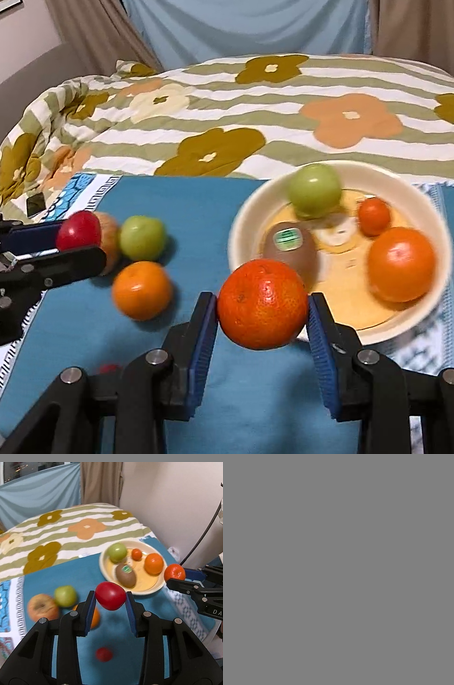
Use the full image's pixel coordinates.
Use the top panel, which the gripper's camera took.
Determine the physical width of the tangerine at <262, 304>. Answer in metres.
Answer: 0.035 metres.
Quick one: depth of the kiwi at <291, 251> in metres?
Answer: 0.233 metres.
